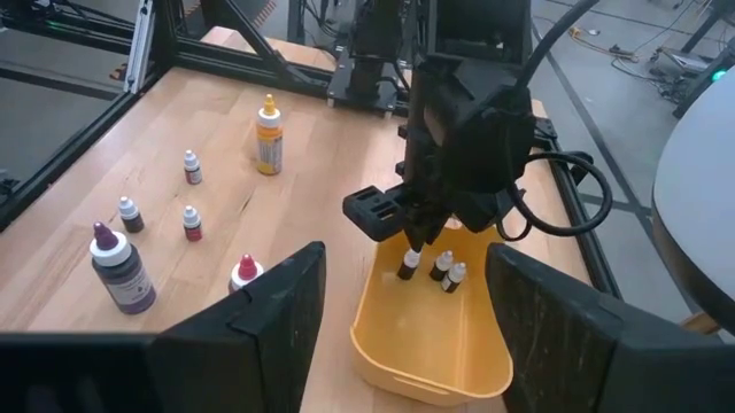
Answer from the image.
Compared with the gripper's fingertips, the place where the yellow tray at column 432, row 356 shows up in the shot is lower.
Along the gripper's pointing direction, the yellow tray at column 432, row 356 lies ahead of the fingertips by 22 centimeters.
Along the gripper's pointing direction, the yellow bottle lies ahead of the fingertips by 39 centimeters.
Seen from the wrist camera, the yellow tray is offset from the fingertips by 6 centimeters to the right.
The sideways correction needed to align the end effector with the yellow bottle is 14 centimeters to the left.
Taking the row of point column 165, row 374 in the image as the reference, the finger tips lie above it.
